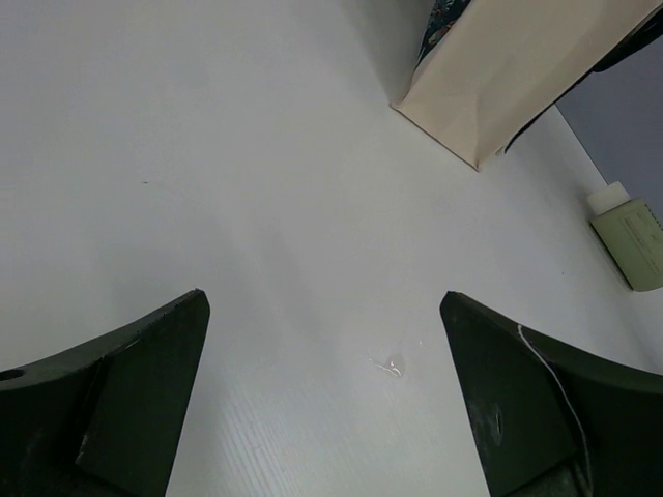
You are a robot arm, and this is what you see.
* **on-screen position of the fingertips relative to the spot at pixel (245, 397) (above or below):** above
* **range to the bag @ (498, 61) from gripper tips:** 17 in
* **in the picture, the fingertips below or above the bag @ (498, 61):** below
